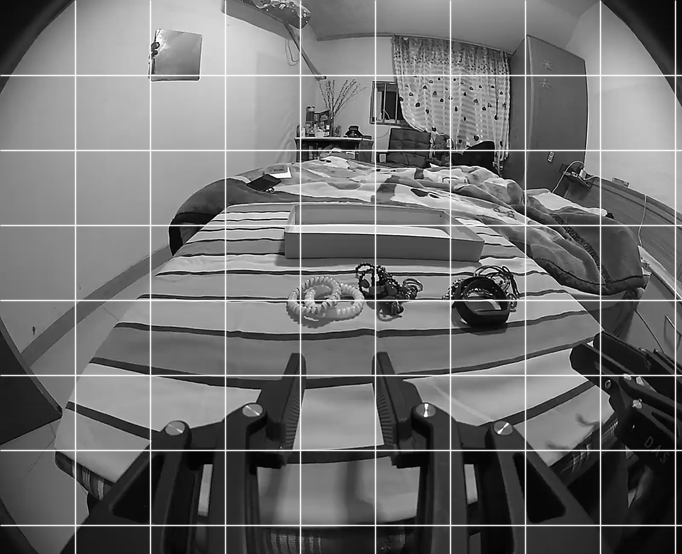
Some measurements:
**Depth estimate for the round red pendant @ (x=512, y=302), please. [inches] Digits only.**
9.8

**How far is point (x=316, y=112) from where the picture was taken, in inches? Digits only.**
99.7

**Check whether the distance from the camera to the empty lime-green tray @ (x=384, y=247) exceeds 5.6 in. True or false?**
true

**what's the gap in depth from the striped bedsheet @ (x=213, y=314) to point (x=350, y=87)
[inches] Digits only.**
81.5

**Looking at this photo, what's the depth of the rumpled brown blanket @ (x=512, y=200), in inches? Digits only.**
44.1

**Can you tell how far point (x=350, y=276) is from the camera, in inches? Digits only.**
11.4

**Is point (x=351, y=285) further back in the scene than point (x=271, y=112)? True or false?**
false

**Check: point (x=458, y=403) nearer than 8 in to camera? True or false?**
true

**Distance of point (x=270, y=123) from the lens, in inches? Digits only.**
77.9

